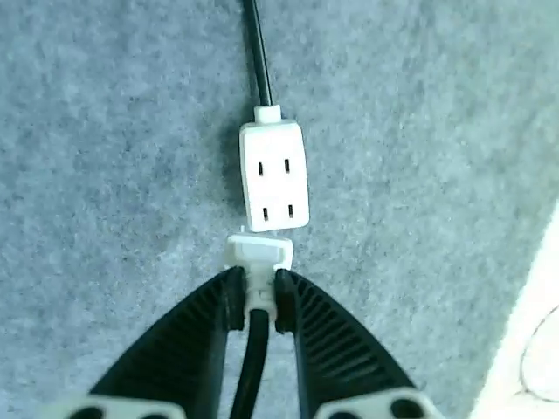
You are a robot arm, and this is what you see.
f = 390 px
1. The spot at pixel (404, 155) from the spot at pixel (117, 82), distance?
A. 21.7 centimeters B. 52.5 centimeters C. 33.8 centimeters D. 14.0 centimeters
D
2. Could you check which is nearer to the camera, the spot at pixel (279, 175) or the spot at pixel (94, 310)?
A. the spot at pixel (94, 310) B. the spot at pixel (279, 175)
B
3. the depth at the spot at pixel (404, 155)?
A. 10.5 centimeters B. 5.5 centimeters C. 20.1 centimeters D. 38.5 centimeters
C
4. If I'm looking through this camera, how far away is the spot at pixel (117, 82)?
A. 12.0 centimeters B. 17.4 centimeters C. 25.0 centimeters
B
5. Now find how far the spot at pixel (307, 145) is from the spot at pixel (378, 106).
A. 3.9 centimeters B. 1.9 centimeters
A
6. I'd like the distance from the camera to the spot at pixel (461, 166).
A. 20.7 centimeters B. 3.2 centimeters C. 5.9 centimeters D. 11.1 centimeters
A
